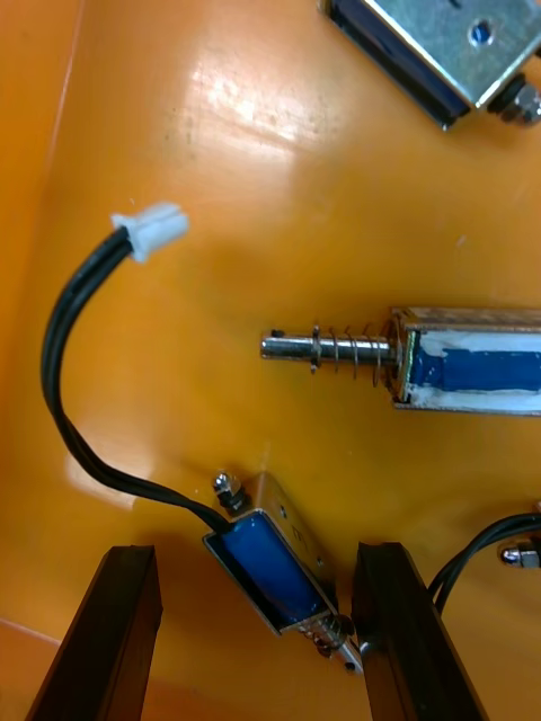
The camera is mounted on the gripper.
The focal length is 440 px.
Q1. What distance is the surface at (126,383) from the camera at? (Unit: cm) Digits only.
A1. 9.4

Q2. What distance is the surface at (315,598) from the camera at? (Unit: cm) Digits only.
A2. 9.1

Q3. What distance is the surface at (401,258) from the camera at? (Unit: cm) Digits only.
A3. 8.1

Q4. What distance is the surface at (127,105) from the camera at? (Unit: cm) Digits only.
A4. 7.9

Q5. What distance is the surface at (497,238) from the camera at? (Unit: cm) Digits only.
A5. 7.9

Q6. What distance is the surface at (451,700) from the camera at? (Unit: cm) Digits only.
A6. 6.4

